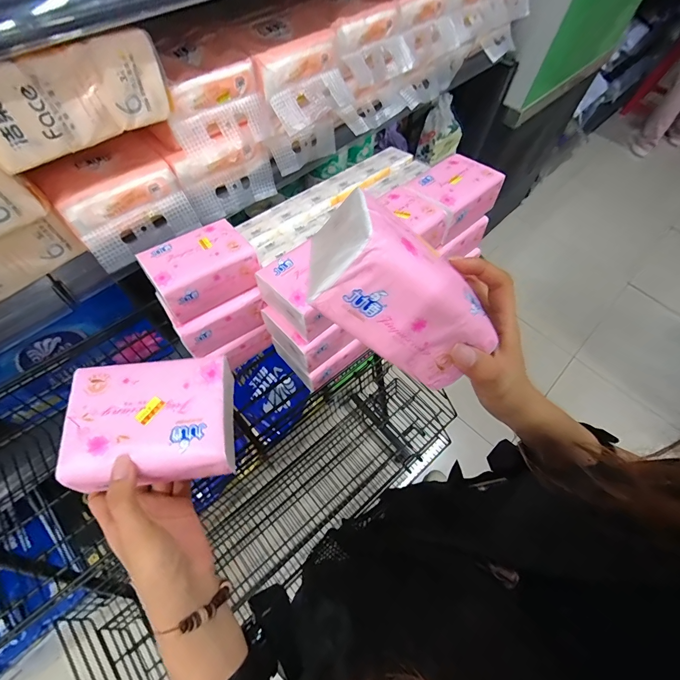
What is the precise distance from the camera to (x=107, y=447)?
26.0 cm

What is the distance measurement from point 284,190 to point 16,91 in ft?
2.150

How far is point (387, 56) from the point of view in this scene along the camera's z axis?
2.063ft

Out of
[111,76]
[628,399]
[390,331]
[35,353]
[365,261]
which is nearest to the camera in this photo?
[365,261]

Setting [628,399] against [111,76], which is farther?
[628,399]

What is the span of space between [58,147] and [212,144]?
0.616 feet

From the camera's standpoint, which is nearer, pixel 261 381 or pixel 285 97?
pixel 285 97

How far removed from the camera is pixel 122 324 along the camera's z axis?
2.146ft

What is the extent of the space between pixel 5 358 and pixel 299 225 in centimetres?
53.7

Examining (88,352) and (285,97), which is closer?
(285,97)

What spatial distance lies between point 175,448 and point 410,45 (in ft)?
2.634

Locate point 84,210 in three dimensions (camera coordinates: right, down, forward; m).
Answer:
(-0.339, -0.171, 0.469)

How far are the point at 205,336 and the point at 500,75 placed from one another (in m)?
1.147

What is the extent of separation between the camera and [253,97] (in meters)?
0.526

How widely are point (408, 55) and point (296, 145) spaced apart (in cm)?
27.0

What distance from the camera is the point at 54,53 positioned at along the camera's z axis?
1.169ft

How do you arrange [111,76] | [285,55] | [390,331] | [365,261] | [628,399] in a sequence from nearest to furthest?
[365,261]
[390,331]
[111,76]
[285,55]
[628,399]

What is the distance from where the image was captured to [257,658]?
281 mm

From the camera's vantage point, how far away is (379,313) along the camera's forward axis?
0.678 ft

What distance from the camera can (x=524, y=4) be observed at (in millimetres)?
821

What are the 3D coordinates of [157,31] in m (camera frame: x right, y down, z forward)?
(-0.259, -0.440, 0.503)

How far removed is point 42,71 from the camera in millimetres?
358

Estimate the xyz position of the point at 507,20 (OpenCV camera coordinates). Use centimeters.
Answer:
(39.1, -74.4, 82.4)
